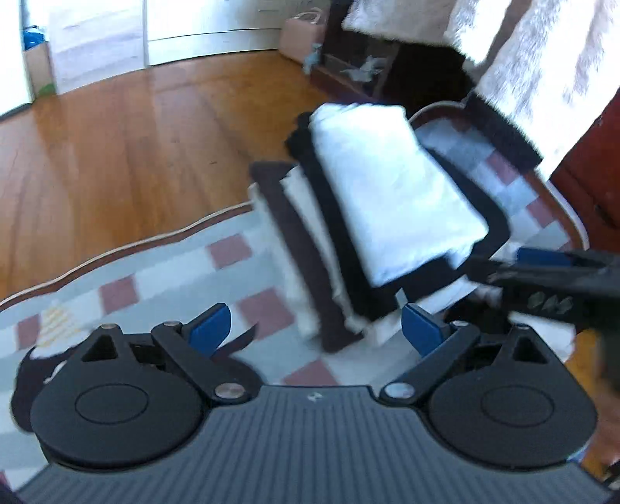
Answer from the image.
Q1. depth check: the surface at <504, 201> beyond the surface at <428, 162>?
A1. yes

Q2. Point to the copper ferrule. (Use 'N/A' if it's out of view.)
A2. N/A

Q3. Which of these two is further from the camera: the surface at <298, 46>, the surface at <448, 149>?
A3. the surface at <298, 46>

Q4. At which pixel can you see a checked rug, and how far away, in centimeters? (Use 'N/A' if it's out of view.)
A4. <136, 279>, 43.0cm

